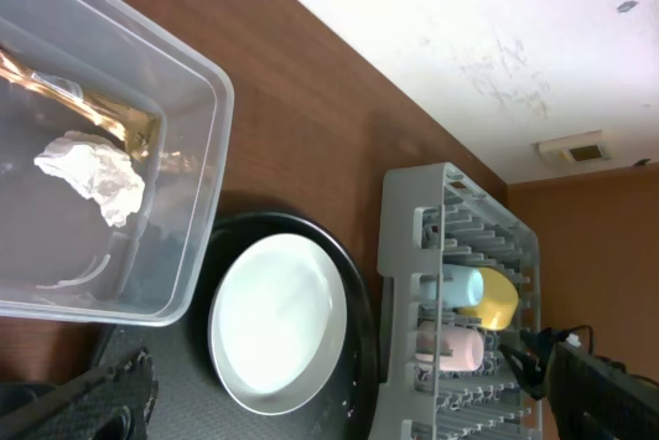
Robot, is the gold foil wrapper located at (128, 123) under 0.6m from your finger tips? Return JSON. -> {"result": true}
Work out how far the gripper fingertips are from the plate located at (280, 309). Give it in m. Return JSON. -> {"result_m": 0.367}
